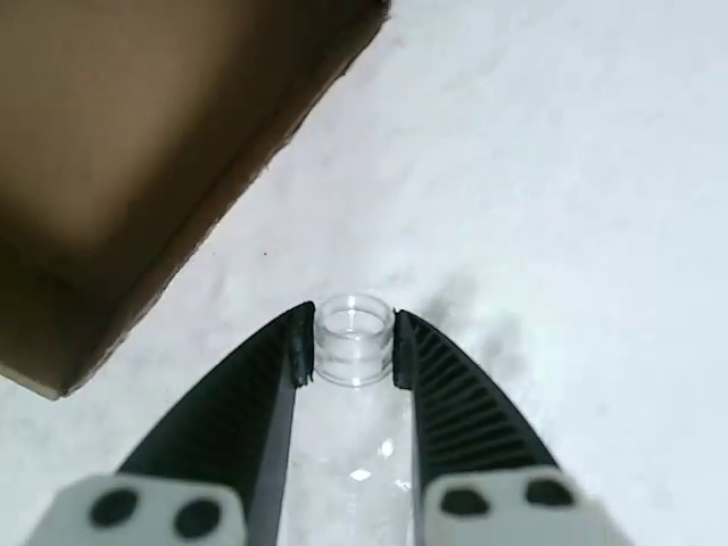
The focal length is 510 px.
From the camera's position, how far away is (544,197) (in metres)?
0.20

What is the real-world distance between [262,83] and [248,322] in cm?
9.1

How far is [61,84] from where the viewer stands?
0.17m

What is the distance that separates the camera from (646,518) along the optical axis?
0.26m

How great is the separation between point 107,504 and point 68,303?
5.28 inches

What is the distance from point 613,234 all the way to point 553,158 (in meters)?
0.04

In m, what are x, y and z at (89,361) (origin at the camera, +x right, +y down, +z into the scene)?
(-0.092, 0.028, 0.165)

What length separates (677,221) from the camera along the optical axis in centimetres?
21.1

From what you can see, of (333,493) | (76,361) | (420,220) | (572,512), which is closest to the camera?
(572,512)

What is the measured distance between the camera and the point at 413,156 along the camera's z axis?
0.19m

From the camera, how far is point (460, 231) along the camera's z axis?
7.96 inches

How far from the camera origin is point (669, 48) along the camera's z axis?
18.7 cm

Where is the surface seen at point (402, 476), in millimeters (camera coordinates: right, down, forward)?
(12, 94, 239)

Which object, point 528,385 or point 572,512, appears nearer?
point 572,512

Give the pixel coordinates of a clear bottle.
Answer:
(353,466)

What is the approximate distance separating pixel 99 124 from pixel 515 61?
146 millimetres

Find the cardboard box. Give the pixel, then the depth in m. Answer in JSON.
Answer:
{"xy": [137, 137], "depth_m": 0.178}

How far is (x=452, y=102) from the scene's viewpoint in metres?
0.18

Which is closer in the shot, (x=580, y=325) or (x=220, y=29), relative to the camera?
(x=220, y=29)
